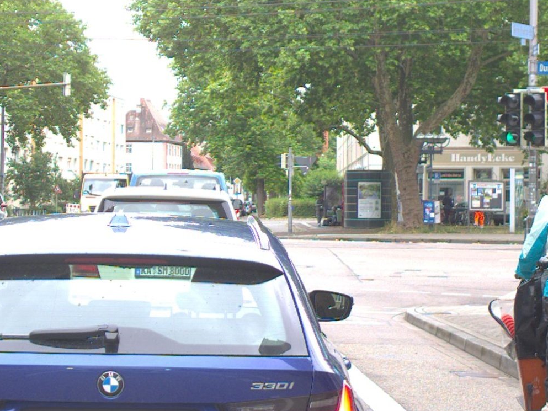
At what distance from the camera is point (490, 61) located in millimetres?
75199

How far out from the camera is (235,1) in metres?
75.5

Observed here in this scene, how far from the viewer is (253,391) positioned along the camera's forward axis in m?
5.77

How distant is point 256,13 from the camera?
2790 inches

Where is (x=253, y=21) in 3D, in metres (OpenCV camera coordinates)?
(-0.77, -6.77, 70.03)

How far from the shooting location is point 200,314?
6.59m

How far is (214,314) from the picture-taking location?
656cm

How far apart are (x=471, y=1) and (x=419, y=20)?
6.85 ft

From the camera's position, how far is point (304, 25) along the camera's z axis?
6911 centimetres

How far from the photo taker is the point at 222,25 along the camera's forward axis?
72232 millimetres

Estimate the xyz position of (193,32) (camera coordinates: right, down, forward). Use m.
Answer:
(-3.07, -6.55, 72.18)

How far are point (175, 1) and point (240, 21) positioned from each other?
4.08 meters

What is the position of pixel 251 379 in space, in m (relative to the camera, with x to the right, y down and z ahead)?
(-0.07, 0.53, 5.80)

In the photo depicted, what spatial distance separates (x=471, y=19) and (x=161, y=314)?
63.2 metres

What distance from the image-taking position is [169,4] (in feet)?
237
